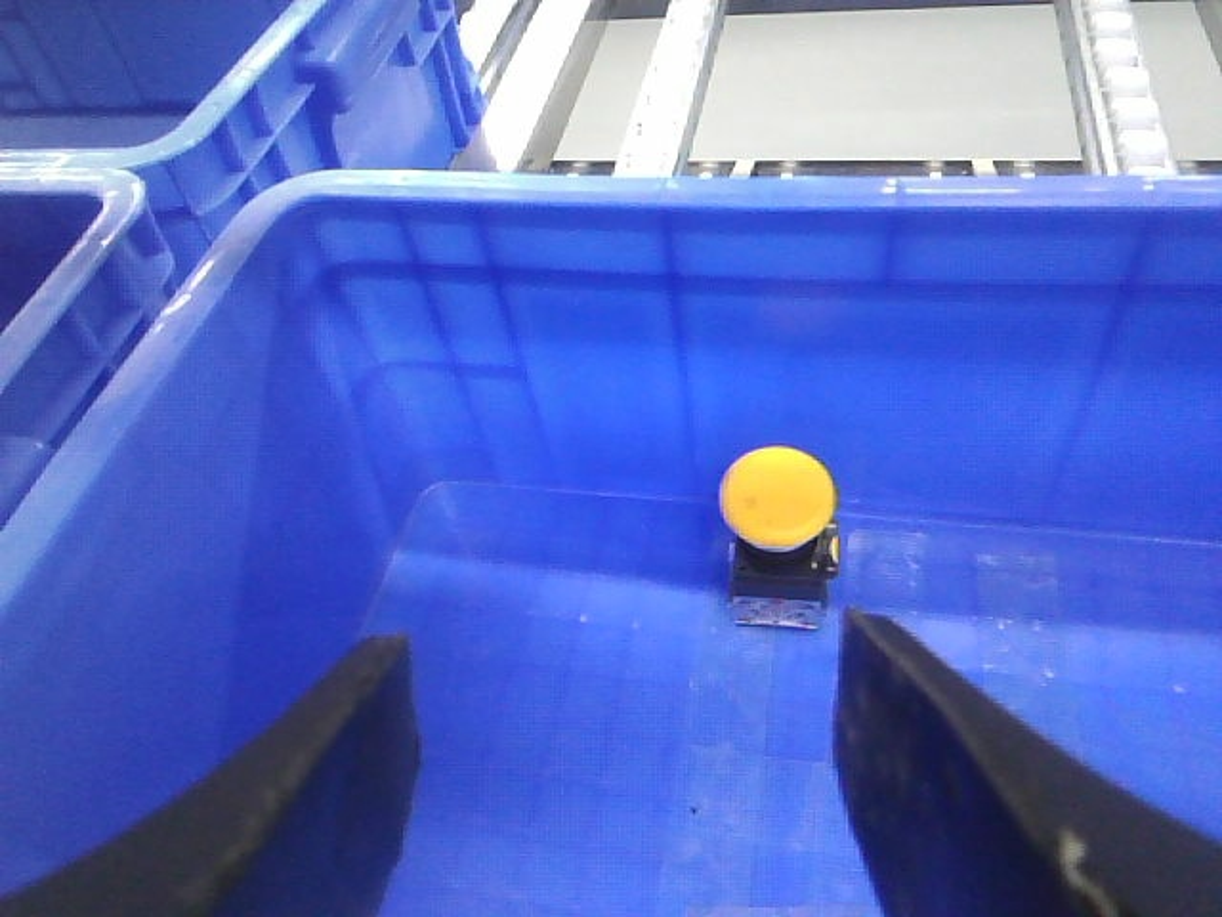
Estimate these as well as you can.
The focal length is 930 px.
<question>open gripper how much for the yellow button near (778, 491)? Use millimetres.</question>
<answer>37mm</answer>
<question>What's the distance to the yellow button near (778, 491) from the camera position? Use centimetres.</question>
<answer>30.4cm</answer>
